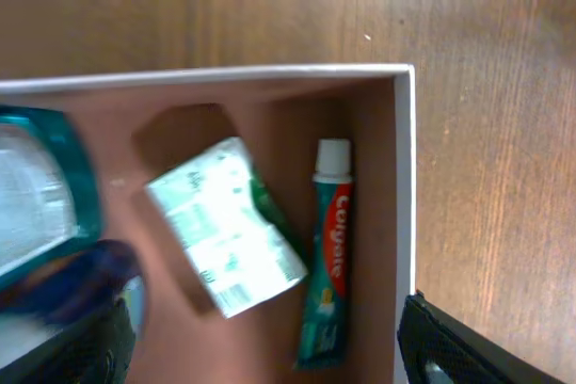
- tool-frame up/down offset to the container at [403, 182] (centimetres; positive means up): 2.1
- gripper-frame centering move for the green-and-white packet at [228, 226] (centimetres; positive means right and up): -2.0, -2.0
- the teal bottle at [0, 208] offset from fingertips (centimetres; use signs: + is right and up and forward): -9.9, 1.1, 4.1
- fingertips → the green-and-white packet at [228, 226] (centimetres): 8.4
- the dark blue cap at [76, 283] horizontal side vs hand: left
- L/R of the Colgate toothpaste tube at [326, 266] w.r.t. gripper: right
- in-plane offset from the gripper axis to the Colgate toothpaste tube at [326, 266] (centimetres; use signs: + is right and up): 3.3, -5.0
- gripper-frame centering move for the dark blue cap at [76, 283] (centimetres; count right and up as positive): -9.1, -3.8
